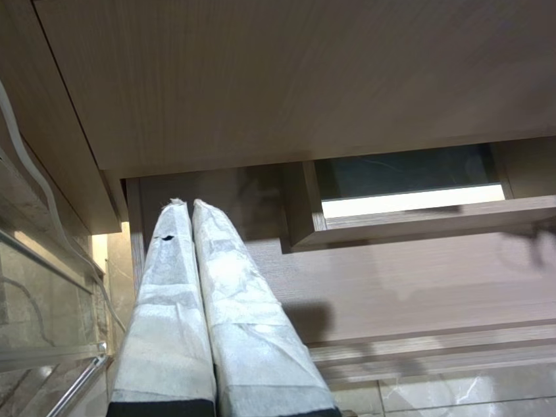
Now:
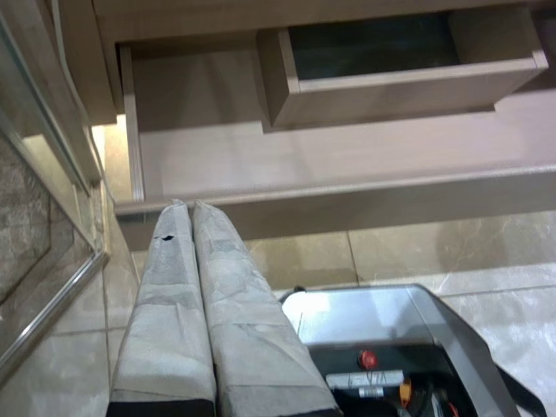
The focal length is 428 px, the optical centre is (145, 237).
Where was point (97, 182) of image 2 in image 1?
[99, 277]
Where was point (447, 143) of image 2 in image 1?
[481, 255]
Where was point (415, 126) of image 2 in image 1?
[447, 238]
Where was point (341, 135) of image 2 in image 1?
[368, 249]
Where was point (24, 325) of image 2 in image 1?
out of view
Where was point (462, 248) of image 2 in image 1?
hidden
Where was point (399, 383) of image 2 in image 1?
out of view
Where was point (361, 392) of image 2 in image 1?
out of view
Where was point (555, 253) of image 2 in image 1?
out of view
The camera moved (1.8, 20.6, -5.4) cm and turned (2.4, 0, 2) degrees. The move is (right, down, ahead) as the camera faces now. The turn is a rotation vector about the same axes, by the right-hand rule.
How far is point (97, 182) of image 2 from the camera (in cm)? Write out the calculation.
Same point in image 1: (99, 277)
Lens distortion: small
Without the rotation = (99, 277) rotated by (-2.4, 0, -2) degrees = (101, 297)
Shift in y = 297 − 182 = 115 px
Pixels from centre = 297 − 237 = 60 px
Depth = (focal length × move down − pixels from centre × move ahead) ÷ shift = (428 × 20.6 − 60 × (-5.4)) ÷ 115 = (8816.8 − (-324)) ÷ 115 = 9140.8 ÷ 115 = 79.5 cm
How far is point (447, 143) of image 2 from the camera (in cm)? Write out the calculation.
Same point in image 1: (481, 255)
Lens distortion: too large to triangulate
Depth by eye ≈ 73.7 cm
